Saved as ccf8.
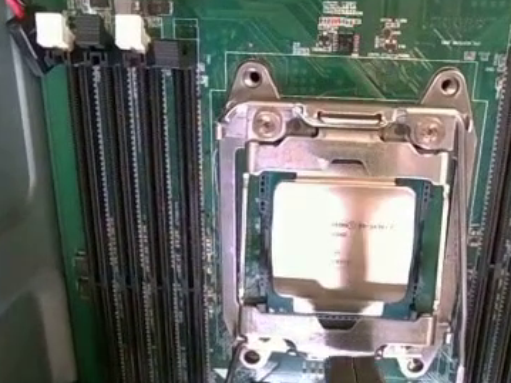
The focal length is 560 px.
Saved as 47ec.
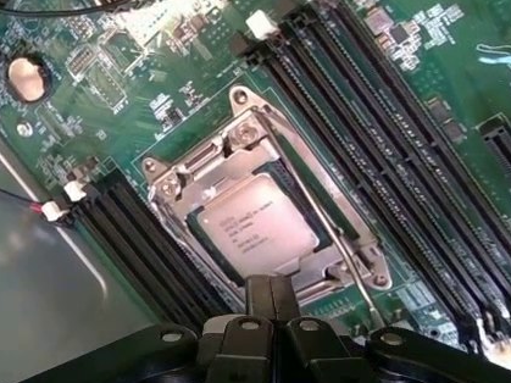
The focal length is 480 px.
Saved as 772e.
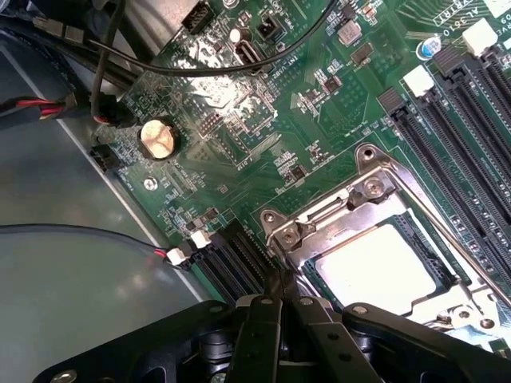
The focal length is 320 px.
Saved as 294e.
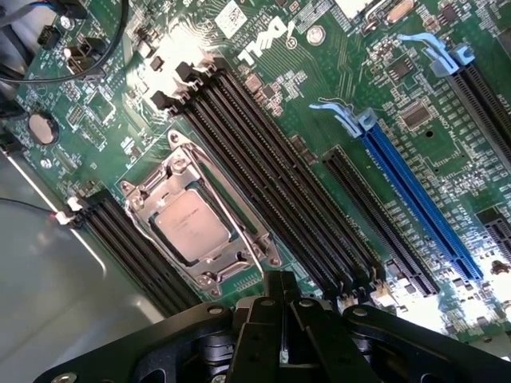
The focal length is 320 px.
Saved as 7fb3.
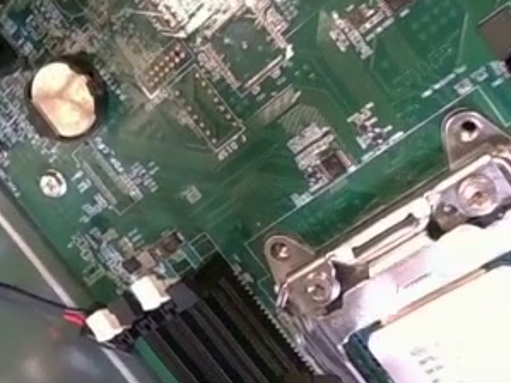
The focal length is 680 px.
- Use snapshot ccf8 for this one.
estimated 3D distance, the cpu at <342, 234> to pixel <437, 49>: 6 cm
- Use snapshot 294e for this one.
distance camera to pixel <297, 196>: 17 cm
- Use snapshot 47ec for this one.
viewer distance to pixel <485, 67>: 16 cm
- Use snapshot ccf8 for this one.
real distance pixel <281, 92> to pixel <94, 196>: 7 cm
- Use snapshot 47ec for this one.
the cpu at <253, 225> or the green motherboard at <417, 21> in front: the green motherboard
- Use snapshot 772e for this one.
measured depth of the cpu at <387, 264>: 14 cm
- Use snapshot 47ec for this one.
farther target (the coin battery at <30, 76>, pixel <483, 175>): the coin battery at <30, 76>
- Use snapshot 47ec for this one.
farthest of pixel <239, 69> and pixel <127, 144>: pixel <127, 144>
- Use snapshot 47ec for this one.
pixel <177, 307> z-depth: 24 cm
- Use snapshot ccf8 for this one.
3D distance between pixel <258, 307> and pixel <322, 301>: 2 cm
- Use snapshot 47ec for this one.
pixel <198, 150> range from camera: 20 cm
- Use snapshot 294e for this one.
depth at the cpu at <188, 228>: 20 cm
